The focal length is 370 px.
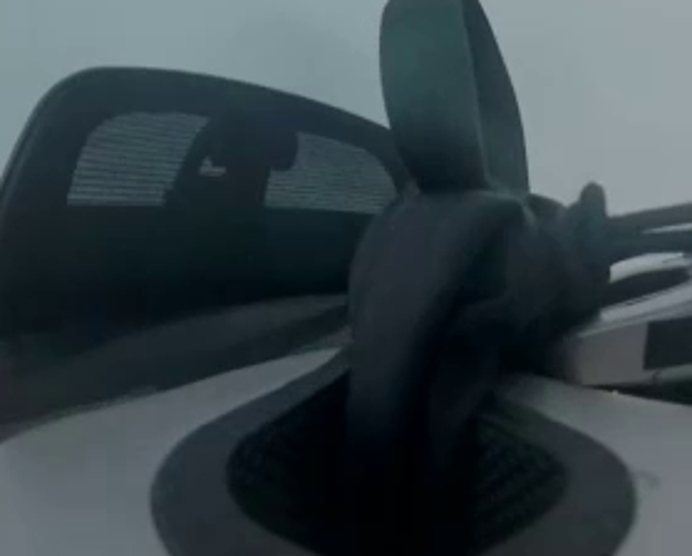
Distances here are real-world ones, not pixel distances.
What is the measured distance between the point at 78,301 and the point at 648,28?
0.98m

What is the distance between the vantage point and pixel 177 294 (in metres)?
0.26

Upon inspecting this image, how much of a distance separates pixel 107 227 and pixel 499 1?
897mm

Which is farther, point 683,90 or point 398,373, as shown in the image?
point 683,90

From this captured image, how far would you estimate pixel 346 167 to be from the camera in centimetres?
31.5

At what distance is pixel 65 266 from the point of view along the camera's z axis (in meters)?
0.21

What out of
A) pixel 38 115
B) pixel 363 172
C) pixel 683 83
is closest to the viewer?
pixel 38 115

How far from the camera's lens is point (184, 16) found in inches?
12.48

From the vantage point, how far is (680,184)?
1.837 feet

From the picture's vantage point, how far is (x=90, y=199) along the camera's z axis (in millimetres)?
207

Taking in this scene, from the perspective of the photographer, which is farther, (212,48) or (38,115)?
(212,48)

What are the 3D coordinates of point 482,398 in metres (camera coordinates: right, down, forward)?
(0.032, 0.031, 0.090)

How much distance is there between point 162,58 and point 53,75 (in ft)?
0.36

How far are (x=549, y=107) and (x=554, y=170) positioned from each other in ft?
0.45

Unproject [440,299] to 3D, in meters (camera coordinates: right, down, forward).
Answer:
(0.022, 0.005, 0.087)

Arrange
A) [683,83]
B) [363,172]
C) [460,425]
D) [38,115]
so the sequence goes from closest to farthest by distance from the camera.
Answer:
[460,425]
[38,115]
[363,172]
[683,83]

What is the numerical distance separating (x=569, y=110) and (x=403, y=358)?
79.8 cm

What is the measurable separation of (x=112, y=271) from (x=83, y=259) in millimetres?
21

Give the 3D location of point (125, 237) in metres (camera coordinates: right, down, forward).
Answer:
(-0.144, -0.020, 0.230)

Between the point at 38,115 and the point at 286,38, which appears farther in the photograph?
the point at 286,38

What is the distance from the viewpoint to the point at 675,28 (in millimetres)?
473

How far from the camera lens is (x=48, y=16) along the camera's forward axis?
0.732ft

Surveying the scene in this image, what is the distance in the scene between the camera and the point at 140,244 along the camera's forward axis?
238mm
